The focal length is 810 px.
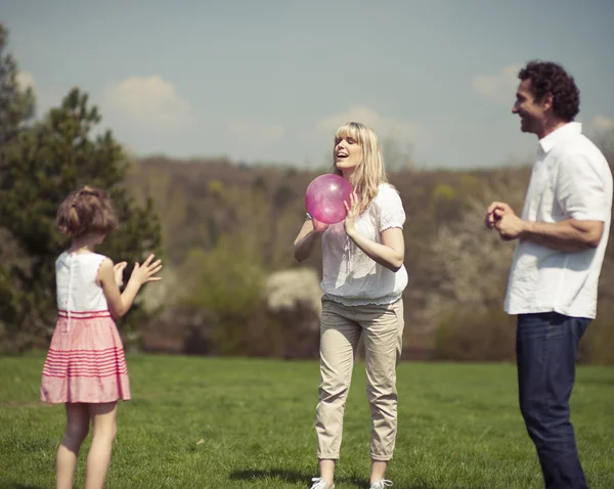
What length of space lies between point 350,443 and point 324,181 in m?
3.47

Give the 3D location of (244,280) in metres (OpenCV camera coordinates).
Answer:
(-3.85, 2.22, 49.75)

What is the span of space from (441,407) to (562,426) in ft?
28.2

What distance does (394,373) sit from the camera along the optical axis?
531 centimetres

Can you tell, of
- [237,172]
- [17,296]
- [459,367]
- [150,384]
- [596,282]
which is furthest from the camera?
[237,172]

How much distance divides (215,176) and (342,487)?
7167 cm

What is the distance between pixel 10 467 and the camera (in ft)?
18.5

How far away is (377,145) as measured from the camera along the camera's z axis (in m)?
5.27

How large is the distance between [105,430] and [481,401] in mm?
10233

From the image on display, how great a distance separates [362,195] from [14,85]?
91.2ft

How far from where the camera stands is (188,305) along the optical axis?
162 feet

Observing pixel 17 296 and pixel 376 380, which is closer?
pixel 376 380

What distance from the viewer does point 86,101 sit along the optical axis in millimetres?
19938

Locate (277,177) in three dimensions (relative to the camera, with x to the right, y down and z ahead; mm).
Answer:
(-2597, -5970, 72375)

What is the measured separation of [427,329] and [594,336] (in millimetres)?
15040

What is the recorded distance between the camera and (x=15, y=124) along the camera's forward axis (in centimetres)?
2880

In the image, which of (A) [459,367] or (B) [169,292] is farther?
(B) [169,292]

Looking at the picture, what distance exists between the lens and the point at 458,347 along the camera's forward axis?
3769cm

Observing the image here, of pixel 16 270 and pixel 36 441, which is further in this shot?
pixel 16 270

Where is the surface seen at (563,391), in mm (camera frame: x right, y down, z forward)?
(1255, 719, 3979)

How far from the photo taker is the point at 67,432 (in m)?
4.34

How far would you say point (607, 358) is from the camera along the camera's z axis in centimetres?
3403

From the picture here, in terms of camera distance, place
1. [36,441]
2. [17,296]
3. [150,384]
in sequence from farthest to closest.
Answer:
[17,296] > [150,384] > [36,441]
